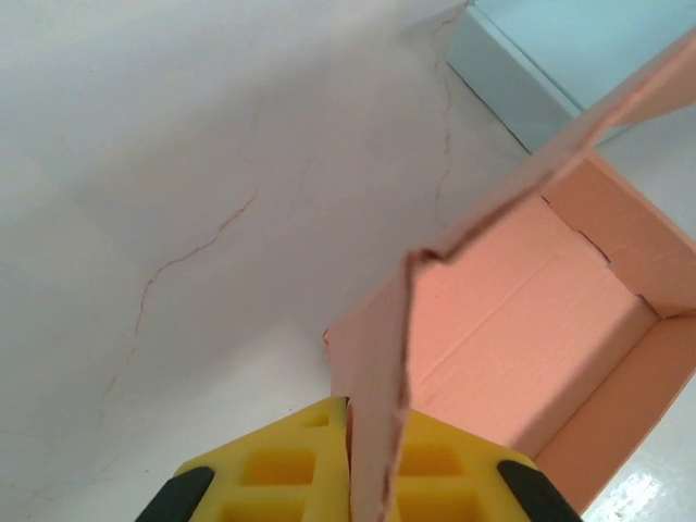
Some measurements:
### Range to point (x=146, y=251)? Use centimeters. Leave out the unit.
21.6

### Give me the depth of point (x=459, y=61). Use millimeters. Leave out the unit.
272

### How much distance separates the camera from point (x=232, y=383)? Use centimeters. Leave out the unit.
19.8

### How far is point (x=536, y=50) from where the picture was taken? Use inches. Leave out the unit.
9.3

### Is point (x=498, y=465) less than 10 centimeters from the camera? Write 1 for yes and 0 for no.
1

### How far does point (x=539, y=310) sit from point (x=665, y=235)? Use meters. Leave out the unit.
0.065

